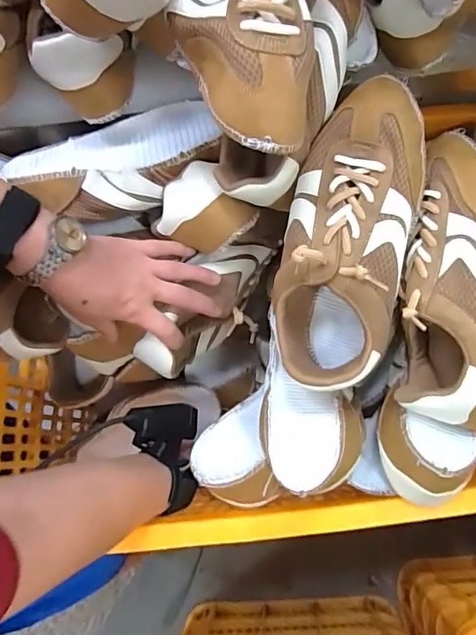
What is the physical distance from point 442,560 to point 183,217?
0.93 metres

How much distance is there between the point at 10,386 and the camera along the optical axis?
0.55 metres

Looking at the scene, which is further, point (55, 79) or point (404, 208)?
point (55, 79)

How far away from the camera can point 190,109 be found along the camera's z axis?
449 millimetres

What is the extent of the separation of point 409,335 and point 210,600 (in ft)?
2.83

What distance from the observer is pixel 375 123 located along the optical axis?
33.7cm

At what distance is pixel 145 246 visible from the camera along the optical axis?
1.399 ft

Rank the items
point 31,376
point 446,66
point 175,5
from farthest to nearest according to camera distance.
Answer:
point 31,376 → point 446,66 → point 175,5

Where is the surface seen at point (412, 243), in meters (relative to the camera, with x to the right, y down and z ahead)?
(0.147, -0.067, 0.380)

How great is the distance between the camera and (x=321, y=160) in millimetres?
349

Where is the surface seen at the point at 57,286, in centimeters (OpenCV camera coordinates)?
(-13.7, -3.1, 37.3)

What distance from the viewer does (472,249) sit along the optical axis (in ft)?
1.14

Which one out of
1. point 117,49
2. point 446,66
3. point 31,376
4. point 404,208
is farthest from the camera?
point 31,376

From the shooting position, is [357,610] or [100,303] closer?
[100,303]

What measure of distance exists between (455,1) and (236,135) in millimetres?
186

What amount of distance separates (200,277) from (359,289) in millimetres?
160

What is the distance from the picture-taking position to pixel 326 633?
89.2cm

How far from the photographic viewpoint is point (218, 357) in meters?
0.60

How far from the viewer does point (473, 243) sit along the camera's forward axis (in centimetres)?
34.7

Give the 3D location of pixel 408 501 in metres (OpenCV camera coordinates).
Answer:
(0.148, 0.149, 0.424)

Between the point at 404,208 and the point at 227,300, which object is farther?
the point at 227,300

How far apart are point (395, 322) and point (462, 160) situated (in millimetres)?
152

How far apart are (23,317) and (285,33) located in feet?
1.23
